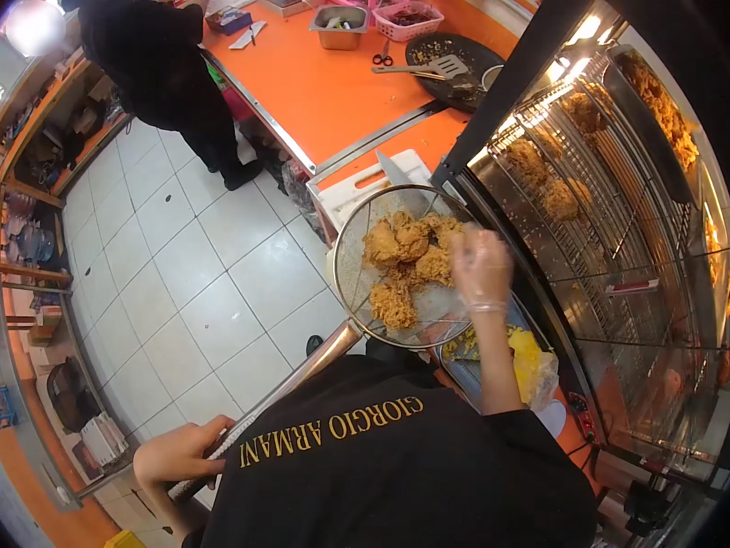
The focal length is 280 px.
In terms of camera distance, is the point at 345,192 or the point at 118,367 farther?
the point at 118,367

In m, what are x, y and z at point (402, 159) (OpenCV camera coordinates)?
(0.086, -0.256, 0.585)

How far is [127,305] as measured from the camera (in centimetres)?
132.3

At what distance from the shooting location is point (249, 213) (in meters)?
1.464

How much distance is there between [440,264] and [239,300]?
48.69 inches

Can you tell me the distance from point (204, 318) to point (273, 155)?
97.7 cm

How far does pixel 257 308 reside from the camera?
4.594 feet

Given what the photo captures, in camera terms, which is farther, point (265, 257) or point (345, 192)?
point (265, 257)

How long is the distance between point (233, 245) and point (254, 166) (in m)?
0.471

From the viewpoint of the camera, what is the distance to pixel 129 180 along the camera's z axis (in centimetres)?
142.8

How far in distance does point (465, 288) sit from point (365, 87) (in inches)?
23.29

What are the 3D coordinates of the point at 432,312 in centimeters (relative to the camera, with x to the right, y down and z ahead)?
(13.1, 7.4, 52.6)

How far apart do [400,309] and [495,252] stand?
18.2 cm

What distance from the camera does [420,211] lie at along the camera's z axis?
1.958 feet

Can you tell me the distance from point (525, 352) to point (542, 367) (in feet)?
0.183

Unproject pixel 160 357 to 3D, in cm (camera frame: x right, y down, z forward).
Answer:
(-122.8, 50.7, 129.7)

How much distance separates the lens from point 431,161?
2.002ft

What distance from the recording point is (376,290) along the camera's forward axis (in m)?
0.495

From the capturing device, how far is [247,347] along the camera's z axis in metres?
1.367

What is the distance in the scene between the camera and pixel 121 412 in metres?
1.162
